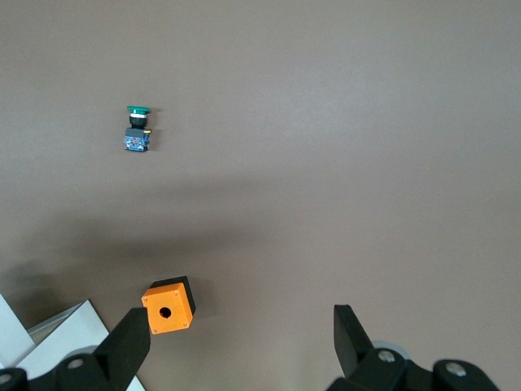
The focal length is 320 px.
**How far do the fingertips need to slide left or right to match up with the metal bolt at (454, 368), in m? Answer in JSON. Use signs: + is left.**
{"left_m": -0.069}

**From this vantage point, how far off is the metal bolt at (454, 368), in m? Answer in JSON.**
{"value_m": 0.095}

